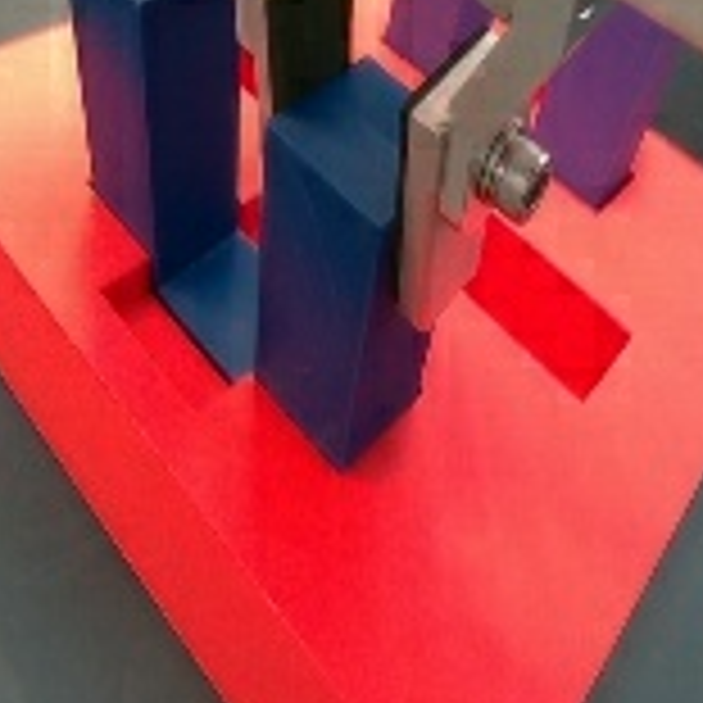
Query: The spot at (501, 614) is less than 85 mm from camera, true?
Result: Nope
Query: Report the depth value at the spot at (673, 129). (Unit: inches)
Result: 14 in
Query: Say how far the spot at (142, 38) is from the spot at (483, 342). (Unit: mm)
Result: 108 mm
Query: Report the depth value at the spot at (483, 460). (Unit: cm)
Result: 18 cm
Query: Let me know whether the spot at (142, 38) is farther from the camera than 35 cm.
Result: Nope
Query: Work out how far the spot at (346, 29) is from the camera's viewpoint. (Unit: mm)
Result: 143 mm
